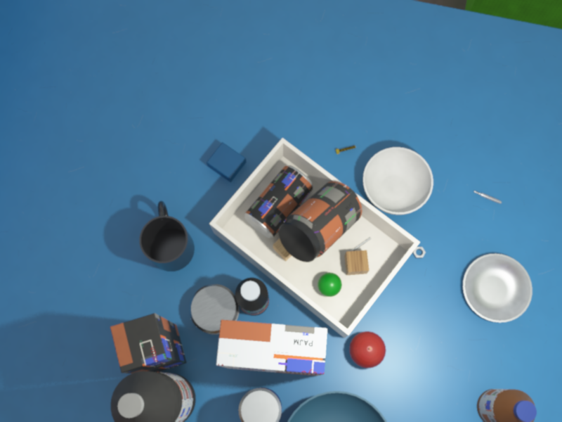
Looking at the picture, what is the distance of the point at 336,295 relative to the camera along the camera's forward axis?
119.7cm

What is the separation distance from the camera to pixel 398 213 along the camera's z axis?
1.19 metres

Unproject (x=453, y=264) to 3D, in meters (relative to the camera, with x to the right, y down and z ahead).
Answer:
(0.310, 0.095, 1.213)

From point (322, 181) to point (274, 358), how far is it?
14.78 inches

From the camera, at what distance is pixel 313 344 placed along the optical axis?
3.194 feet

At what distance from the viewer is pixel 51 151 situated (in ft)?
4.17

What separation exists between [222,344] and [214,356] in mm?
212

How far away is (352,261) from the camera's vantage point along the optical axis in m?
1.18

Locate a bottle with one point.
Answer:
[252, 296]

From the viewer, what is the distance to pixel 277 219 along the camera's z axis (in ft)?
3.85

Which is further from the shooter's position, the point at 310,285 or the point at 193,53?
the point at 193,53

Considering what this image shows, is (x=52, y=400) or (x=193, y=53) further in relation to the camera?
(x=193, y=53)

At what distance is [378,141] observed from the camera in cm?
127.1

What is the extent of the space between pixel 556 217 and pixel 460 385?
1.162 ft

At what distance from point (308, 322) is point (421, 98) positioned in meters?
0.48

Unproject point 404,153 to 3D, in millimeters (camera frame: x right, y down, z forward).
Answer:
(225, -104, 1225)

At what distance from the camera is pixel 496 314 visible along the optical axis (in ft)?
3.87

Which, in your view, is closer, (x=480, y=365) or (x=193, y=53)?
(x=480, y=365)
